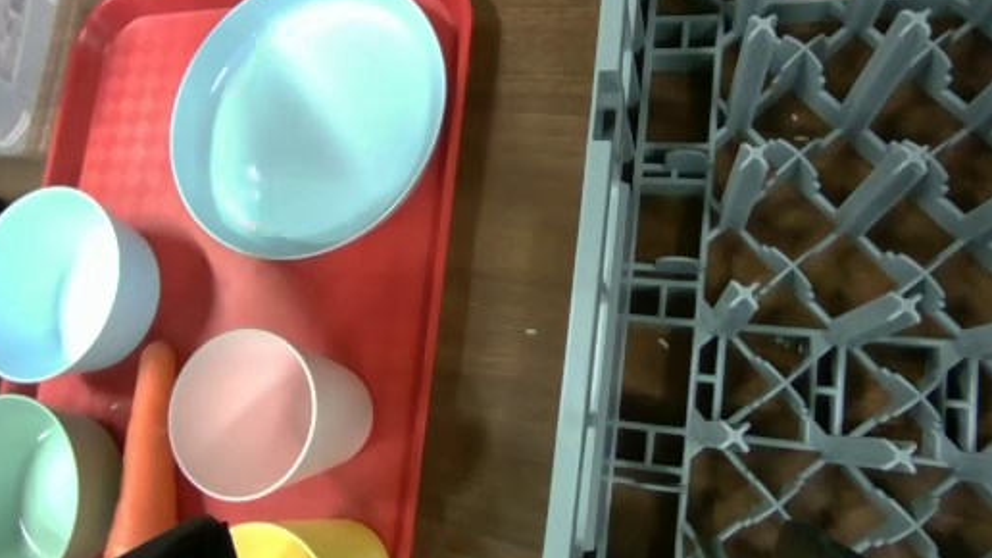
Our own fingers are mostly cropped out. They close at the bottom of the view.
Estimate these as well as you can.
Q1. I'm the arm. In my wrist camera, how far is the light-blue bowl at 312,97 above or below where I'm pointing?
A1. up 3.6 cm

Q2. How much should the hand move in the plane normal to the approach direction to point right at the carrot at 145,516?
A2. left 19.8 cm, down 17.4 cm

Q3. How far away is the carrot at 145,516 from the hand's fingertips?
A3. 33.0 cm

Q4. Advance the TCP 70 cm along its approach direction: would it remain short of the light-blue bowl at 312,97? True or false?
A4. false

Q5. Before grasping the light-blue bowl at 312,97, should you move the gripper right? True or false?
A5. false

